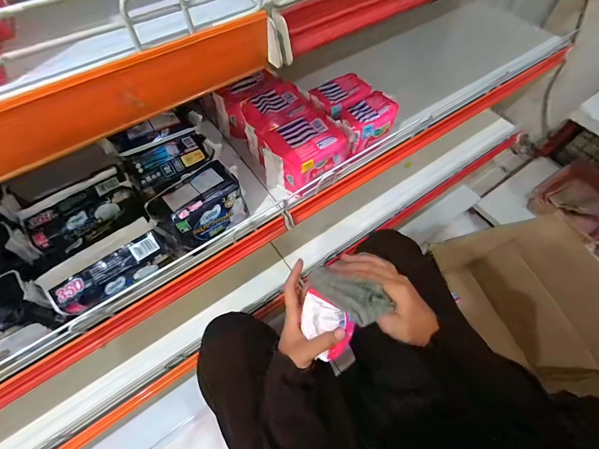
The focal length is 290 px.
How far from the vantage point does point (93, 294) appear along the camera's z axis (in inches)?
14.32

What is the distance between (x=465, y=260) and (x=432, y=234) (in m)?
0.361

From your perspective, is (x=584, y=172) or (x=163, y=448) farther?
(x=584, y=172)

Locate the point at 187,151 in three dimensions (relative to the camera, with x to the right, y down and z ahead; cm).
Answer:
(-16.6, -10.8, 42.8)

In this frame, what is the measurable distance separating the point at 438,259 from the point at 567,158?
0.759 meters

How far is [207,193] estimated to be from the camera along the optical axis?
393 millimetres

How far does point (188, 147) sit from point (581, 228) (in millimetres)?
1391

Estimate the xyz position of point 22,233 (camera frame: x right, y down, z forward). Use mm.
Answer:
(-360, 12, 376)

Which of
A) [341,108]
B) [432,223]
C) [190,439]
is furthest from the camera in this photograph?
[432,223]

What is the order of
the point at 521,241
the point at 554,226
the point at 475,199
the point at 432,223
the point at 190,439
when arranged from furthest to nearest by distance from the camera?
the point at 432,223 → the point at 475,199 → the point at 190,439 → the point at 521,241 → the point at 554,226

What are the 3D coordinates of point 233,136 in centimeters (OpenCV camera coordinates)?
(-12.3, -16.5, 54.5)

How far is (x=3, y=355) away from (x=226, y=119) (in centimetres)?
44.5

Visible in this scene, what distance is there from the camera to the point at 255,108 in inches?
18.72

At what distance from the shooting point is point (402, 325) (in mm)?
343

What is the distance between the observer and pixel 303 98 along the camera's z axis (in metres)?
0.498

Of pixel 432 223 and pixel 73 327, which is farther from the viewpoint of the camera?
pixel 432 223

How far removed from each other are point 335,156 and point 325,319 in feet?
0.830

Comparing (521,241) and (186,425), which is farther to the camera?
(186,425)

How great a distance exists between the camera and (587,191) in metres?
1.101

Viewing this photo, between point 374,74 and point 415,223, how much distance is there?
911 mm

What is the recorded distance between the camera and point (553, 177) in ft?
3.604

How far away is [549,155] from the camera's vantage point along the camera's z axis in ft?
4.241

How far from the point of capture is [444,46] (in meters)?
0.949
